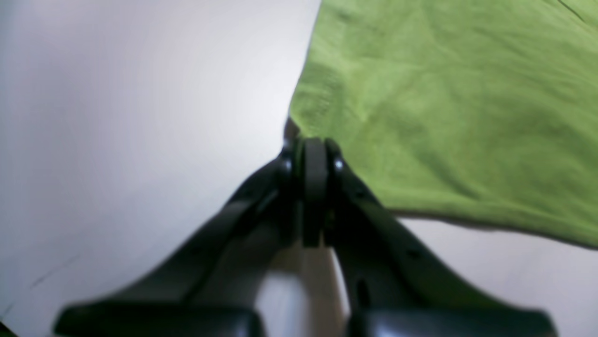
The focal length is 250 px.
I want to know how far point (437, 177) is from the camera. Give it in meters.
0.142 m
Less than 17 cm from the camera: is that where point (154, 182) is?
Yes
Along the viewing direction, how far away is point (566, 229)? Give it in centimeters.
13.9 cm
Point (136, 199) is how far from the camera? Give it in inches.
4.6 in
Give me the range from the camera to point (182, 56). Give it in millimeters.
144 mm
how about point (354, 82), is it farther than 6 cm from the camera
Yes
